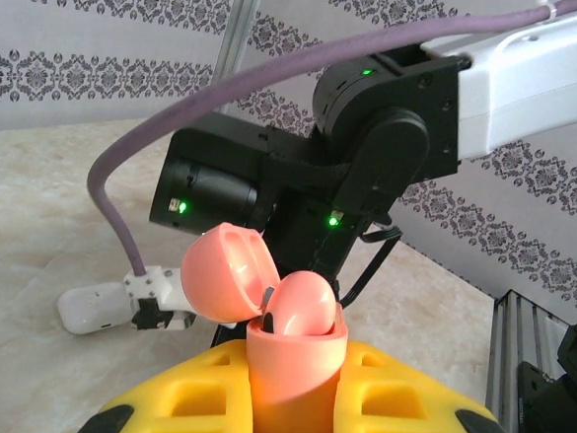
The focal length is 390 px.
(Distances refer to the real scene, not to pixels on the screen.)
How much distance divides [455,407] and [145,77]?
30.21 inches

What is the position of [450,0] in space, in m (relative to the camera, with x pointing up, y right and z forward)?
(0.356, 0.267, 0.638)

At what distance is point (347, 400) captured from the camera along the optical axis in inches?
2.58

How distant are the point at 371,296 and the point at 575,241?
39.0cm

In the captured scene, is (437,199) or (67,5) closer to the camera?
(67,5)

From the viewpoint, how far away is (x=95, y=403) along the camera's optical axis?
28.6cm

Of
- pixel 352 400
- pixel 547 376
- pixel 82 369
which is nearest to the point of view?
pixel 352 400

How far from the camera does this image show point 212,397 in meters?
0.071

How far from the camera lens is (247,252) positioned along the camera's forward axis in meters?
0.087

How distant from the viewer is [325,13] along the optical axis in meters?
0.743

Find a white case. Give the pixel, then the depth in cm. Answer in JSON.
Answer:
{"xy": [98, 308], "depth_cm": 33.3}

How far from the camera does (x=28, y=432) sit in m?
0.256

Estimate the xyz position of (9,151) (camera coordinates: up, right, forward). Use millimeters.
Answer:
(84, -362, 501)

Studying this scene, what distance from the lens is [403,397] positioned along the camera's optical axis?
0.070 m

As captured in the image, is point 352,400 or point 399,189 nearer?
point 352,400

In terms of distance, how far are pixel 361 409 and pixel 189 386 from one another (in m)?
0.031

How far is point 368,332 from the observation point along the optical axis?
1.537ft

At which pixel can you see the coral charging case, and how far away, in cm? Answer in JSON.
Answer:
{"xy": [295, 379], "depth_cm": 7.3}

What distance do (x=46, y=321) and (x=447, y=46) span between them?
0.361m
